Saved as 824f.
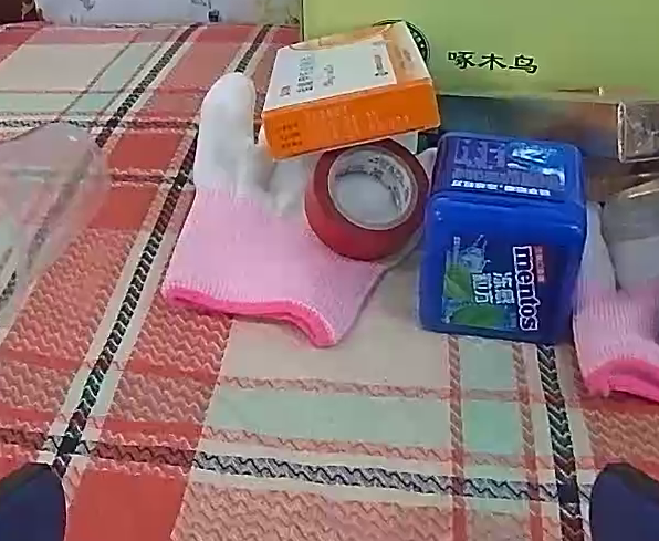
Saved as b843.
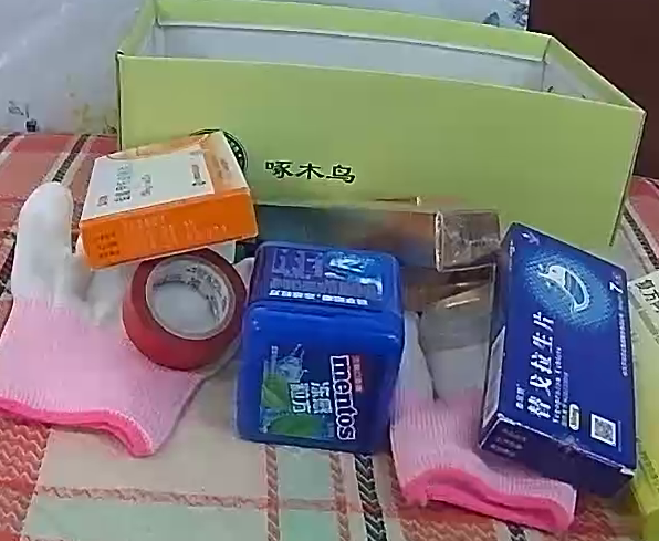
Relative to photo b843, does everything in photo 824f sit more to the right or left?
Right.

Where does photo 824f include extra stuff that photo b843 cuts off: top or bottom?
Bottom.

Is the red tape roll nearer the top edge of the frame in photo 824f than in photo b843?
Yes.

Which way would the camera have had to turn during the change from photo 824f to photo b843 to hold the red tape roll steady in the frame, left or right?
Left.

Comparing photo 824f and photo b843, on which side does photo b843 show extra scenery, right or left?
Right.

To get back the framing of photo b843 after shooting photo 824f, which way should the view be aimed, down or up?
Up.

